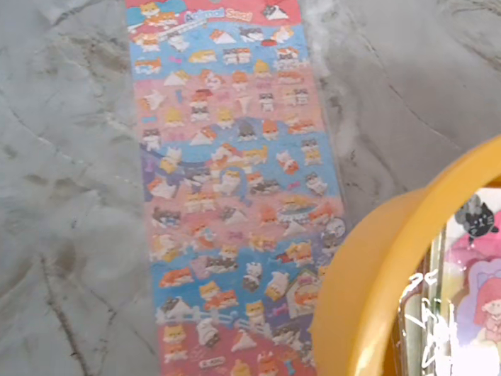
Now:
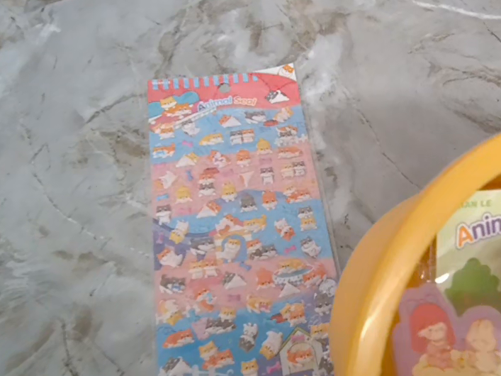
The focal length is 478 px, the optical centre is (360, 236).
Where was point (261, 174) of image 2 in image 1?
[259, 100]
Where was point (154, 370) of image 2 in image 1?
[150, 311]
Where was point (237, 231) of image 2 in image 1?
[236, 162]
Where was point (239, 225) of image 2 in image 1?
[237, 155]
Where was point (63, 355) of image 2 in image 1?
[45, 293]
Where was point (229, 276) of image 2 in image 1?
[229, 211]
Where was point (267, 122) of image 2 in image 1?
[264, 41]
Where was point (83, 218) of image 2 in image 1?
[57, 138]
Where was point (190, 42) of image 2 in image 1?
out of view
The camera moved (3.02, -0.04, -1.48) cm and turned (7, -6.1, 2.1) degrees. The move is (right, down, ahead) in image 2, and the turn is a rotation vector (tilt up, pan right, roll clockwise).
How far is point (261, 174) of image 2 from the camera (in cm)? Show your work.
In image 1: (259, 100)
Lens distortion: small, but non-square pixels can throw off triangulation
Estimated depth ≈ 27.7 cm
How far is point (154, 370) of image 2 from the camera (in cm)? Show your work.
In image 1: (150, 311)
Lens distortion: small, but non-square pixels can throw off triangulation
Estimated depth ≈ 22.7 cm
